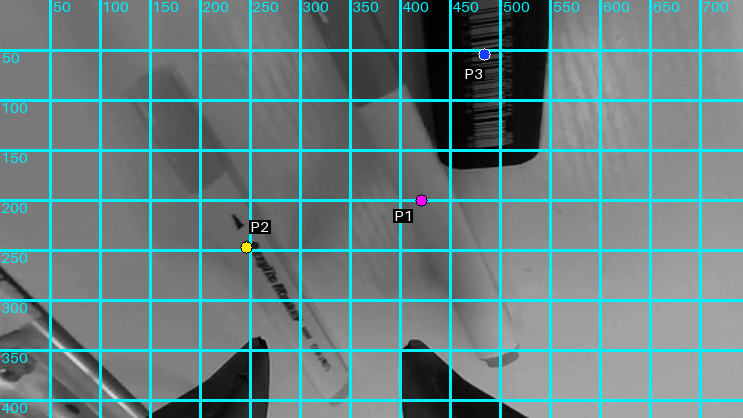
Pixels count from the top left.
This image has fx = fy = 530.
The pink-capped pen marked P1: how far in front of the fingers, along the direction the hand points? 2.1 centimetres.
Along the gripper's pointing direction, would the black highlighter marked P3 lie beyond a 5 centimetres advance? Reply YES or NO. NO.
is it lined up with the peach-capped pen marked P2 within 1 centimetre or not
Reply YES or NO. NO.
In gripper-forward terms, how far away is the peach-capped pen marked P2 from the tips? 2.6 centimetres.
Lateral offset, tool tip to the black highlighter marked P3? 3.2 centimetres to the right.
